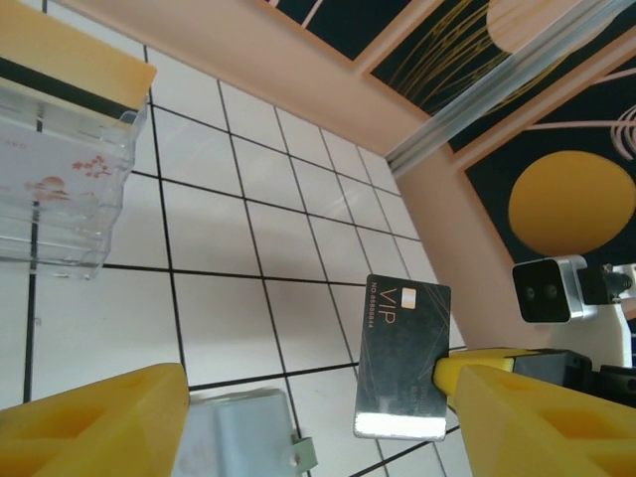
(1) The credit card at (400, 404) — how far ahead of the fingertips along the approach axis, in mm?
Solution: Approx. 80 mm
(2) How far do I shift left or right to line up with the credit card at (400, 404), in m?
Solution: 0.044 m right
